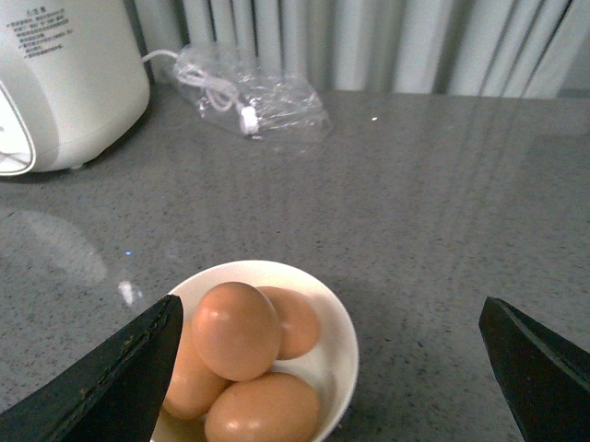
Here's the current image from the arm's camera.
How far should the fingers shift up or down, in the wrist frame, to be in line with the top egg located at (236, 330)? down by 5.5 centimetres
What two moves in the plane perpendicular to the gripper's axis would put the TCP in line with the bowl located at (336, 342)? right by 1.5 centimetres, down by 9.2 centimetres
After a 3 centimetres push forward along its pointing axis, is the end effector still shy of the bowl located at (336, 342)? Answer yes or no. yes
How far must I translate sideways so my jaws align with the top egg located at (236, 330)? left by 3.5 centimetres
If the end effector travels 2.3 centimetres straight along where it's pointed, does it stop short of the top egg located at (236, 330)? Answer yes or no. yes
